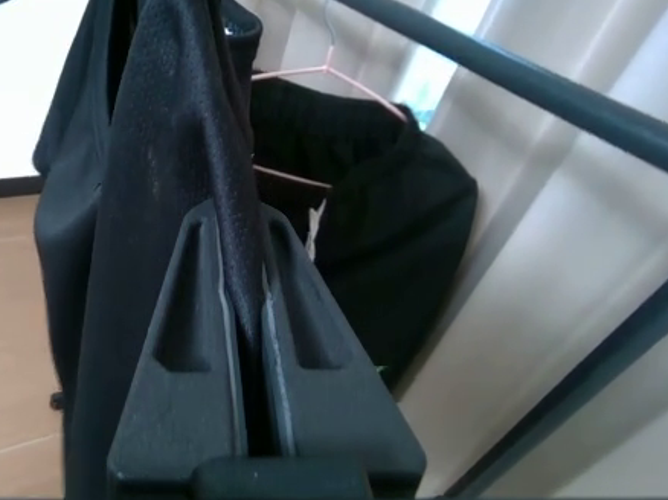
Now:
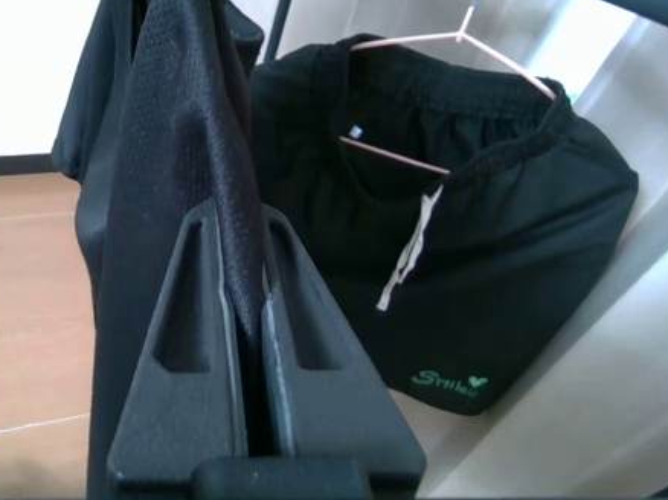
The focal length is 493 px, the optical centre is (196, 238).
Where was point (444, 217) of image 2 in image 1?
[331, 226]
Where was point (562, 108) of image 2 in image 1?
[412, 129]
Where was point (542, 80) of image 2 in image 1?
[395, 105]
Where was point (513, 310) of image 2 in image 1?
[396, 305]
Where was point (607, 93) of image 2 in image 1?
[450, 116]
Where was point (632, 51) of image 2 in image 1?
[463, 82]
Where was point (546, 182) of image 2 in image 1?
[409, 192]
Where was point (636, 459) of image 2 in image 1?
[503, 426]
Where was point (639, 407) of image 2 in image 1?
[501, 381]
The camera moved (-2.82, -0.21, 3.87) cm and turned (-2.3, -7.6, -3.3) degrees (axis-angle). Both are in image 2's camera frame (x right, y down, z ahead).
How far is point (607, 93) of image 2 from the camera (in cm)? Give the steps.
Match in image 1: (450, 116)
Lens distortion: too large to triangulate
Depth by eye ≈ 46.4 cm
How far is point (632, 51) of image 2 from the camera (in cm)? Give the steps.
Match in image 1: (463, 82)
Lens distortion: too large to triangulate
Depth by eye ≈ 43.7 cm
